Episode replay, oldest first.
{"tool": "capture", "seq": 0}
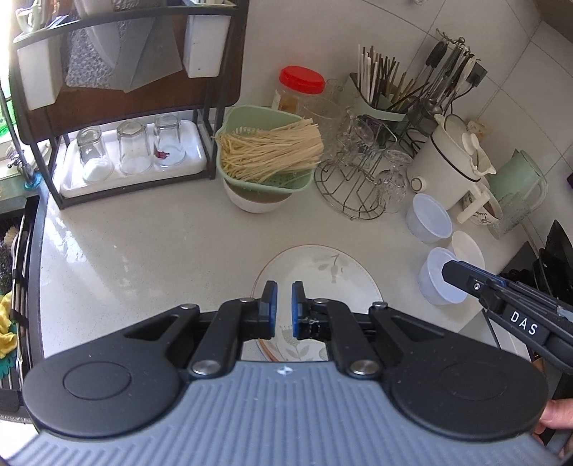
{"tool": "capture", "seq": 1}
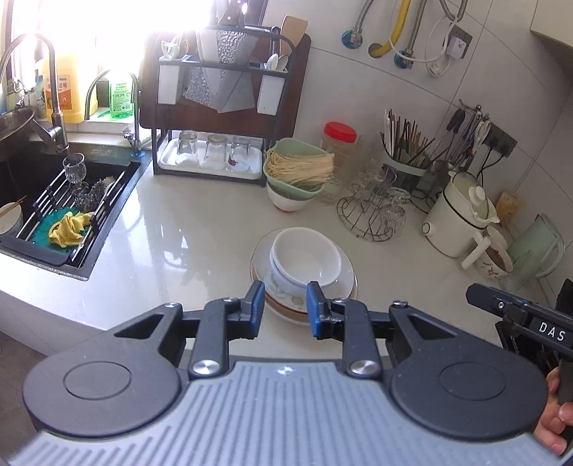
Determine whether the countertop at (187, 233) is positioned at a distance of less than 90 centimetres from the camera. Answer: Yes
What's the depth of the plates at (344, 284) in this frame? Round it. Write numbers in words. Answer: Forty-seven centimetres
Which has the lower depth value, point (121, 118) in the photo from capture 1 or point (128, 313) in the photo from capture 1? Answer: Point (128, 313) in the photo from capture 1
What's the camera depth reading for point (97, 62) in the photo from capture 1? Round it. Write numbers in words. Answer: Sixty centimetres
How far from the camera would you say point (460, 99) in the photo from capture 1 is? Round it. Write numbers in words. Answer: Sixty-five centimetres
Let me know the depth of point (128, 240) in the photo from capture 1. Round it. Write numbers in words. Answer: Forty-seven centimetres
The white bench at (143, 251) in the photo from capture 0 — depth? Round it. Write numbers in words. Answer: Thirty-five centimetres
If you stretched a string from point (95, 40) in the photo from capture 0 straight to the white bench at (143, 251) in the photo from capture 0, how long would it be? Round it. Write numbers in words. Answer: Thirty centimetres
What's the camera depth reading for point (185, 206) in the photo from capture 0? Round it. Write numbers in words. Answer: Forty-two centimetres
